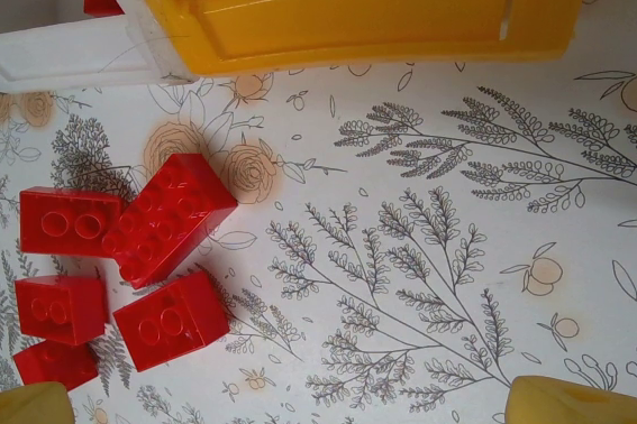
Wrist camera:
Suppose a haze effect is added that grows stronger toward the top of the picture; which of the long red lego seen at <64, 221> or the small red lego seen at <176, 320> looks hazier?
1: the long red lego
2: the small red lego
=> 1
If a person has spotted the long red lego seen at <64, 221>, is looking leftward in the picture the right advice for finding the small red lego seen at <176, 320>?
1: yes
2: no
=> 2
Numbering them 1 and 2 from the right in this photo, which gets number 1, the long red lego seen at <64, 221> or the small red lego seen at <176, 320>?
1: the long red lego
2: the small red lego
=> 2
